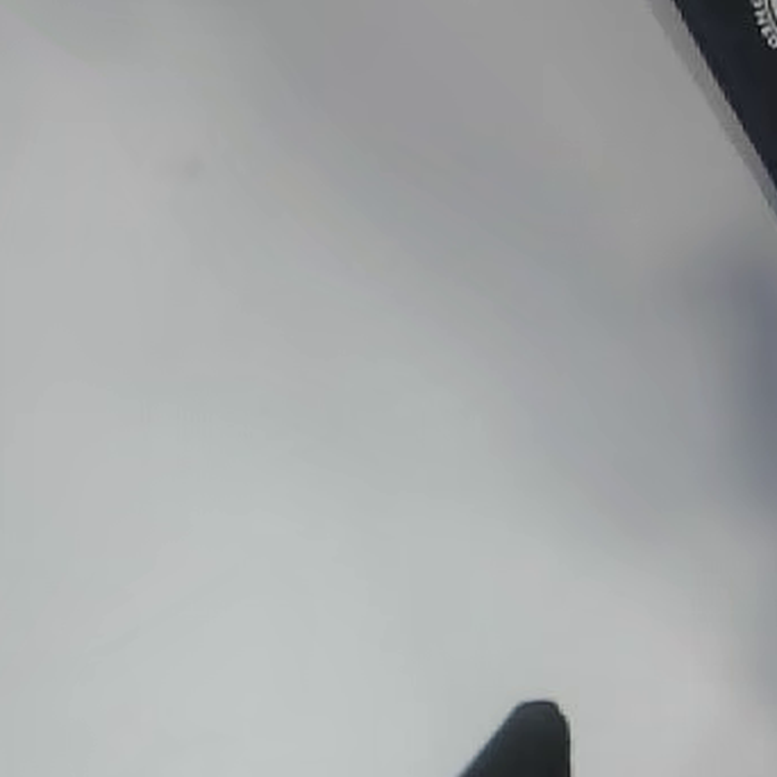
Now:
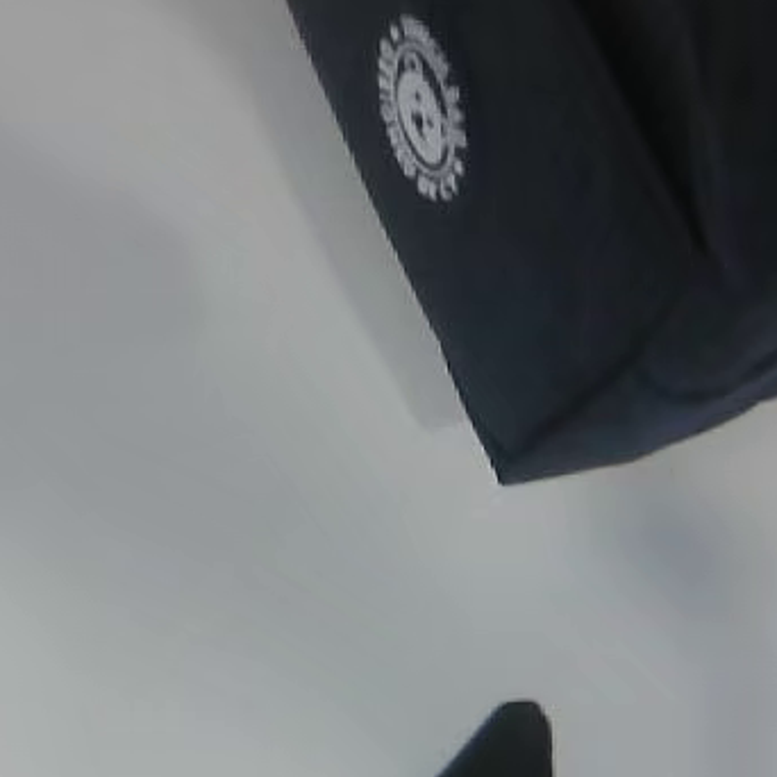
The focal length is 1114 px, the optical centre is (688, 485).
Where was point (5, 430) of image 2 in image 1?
[265, 56]
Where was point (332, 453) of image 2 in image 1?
[522, 148]
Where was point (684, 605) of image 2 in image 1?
[772, 350]
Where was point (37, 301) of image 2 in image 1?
out of view
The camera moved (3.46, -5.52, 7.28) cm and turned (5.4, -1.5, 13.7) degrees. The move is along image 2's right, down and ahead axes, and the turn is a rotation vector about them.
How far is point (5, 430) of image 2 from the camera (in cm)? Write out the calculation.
Match in image 1: (265, 56)
Lens distortion: too large to triangulate
Depth ≈ 31.5 cm
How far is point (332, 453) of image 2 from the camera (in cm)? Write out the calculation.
Match in image 1: (522, 148)
Lens distortion: small
Corrected for the turn = (522, 148) rotated by (-5.4, 1.5, -13.7) degrees = (494, 304)
Parallax in x = 494 - 332 = 162 px
Pixels from centre = 494 - 688 = -194 px
Depth = (focal length * move right - pixels from centre * move ahead) / parallax = (1114 * 3.46 - (-194) * 7.28) / 162 = (3854.44 - (-1412.32)) / 162 = 5266.76 / 162 = 32.5 cm
